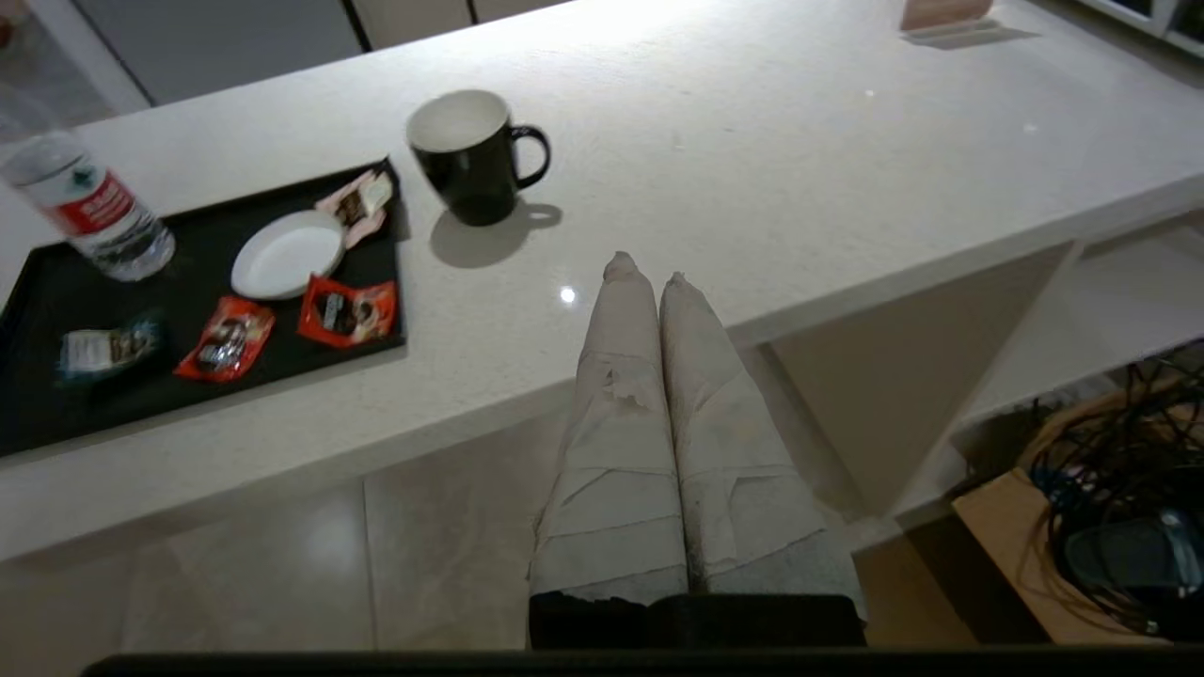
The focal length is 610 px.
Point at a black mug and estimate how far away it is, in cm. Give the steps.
Pixel: (473, 155)
Opposite edges: (419, 107), (518, 191)
Size in pixels = sqrt((518 - 419)^2 + (191 - 107)^2) = 130 px
Actual size ≈ 10.8 cm
Distance = focal length * actual size / size in pixels = 610 * 10.8 / 130 = 50.7 cm
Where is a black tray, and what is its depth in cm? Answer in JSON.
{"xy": [57, 291], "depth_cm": 55.2}
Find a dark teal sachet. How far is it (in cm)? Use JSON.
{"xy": [98, 348], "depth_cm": 48.5}
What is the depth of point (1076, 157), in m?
0.545
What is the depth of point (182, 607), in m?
1.201
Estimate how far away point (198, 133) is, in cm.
70.1
